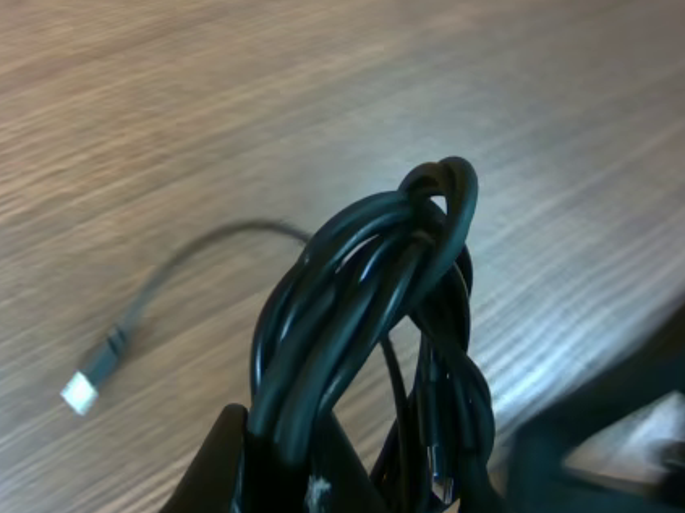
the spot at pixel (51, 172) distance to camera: 216 millimeters.
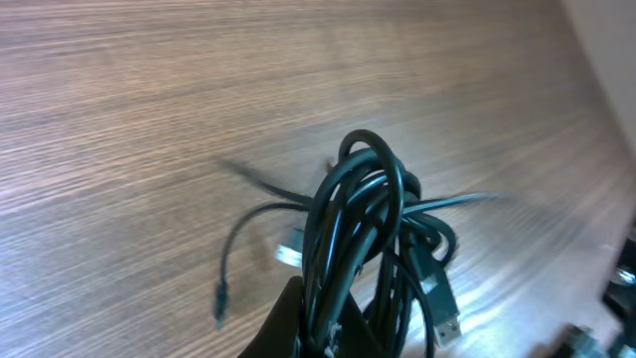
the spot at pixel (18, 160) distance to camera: 206 millimeters.
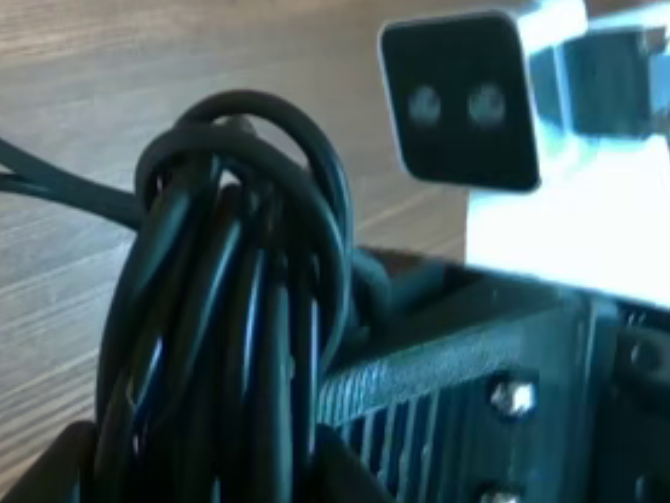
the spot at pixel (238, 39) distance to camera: 384 millimeters.
